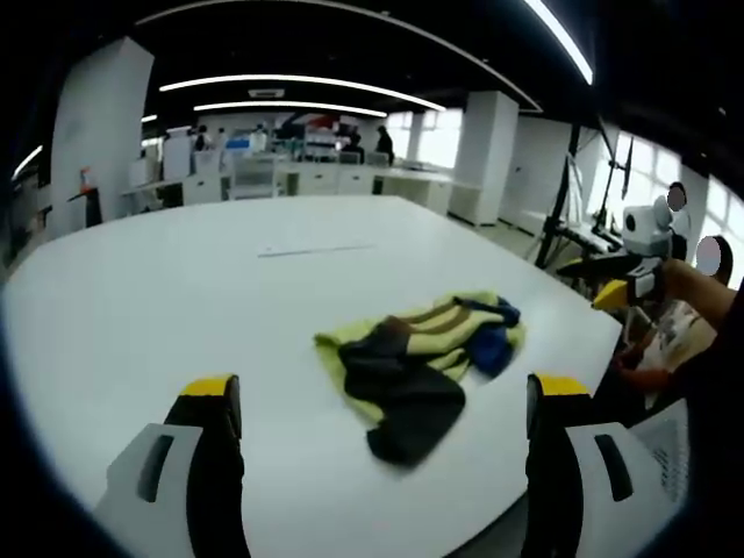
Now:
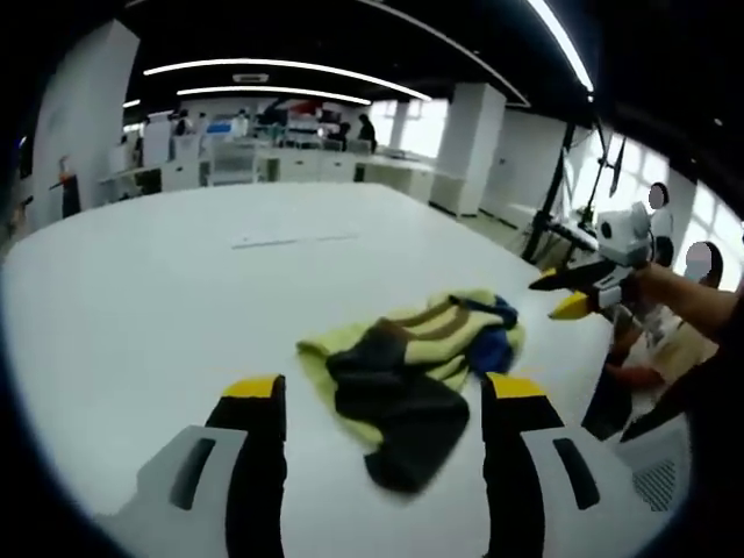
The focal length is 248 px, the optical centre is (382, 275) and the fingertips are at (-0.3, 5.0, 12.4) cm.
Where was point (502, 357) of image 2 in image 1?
[501, 352]
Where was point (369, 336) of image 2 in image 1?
[377, 330]
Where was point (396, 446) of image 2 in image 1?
[396, 424]
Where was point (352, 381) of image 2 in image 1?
[360, 368]
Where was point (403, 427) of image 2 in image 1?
[403, 408]
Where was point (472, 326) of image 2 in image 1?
[471, 323]
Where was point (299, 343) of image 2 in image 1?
[316, 336]
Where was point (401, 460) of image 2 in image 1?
[400, 437]
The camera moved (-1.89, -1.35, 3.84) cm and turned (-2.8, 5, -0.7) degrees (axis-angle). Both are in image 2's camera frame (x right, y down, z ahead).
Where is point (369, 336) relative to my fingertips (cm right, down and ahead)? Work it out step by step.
Match in image 1: (377, 330)
Lens distortion: small
With the camera's turn undone = (377, 330) rotated by (2.8, -5, 0.7) degrees = (355, 317)
Disparity in y = 317 - 336 = -19 px
Pixels from centre = 317 - 275 = 42 px
Depth = (focal length * move down - pixels from centre * move ahead) / disparity = (248 * (-1.35) - 42 * 3.84) / (-19) = (-334.8 - 161.28) / (-19) = -496.08 / (-19) = 26.1 cm
Right of the camera: about -1.4 cm
Down from the camera: about 6.6 cm
Offset = (right, down, depth) - fingertips = (-1.4, 6.6, 26.1) - (-0.3, 5.0, 12.4) = (-1.1, 1.6, 13.7) cm
Between the fingers? no
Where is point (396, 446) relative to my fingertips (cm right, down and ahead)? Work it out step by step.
Match in image 1: (396, 424)
Lens distortion: too large to triangulate
Depth by eye: about 16.7 cm
Right of the camera: about 1.2 cm
Down from the camera: about 14.1 cm
Offset = (right, down, depth) - fingertips = (1.2, 14.1, 16.7) - (-0.3, 5.0, 12.4) = (1.5, 9.1, 4.3) cm
Between the fingers? no
